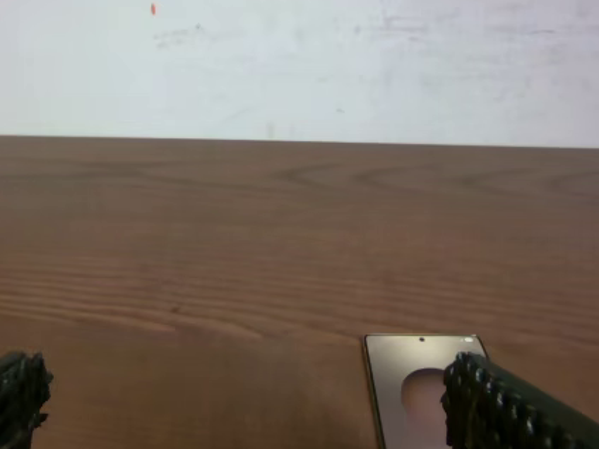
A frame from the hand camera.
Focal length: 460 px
Is the point at x=57, y=292 farther from the camera than the white wall at x=286, y=47? (yes/no) -> No
I'd like the distance from the camera to the point at x=332, y=103. -> 59.2 centimeters
please estimate depth for the point at x=199, y=55 -> 56.0 centimeters
As seen in the photo, which lies farther from the camera: the point at x=91, y=187 or the point at x=140, y=95? -> The point at x=140, y=95
How far is the white wall at x=286, y=47 located from the point at x=199, y=55? -> 10.8 centimeters
Would you say the point at x=445, y=164 sits under 20 centimeters away from the camera? (yes/no) -> No
How far from the camera would you say the point at x=548, y=177 is? -> 54.6 centimeters
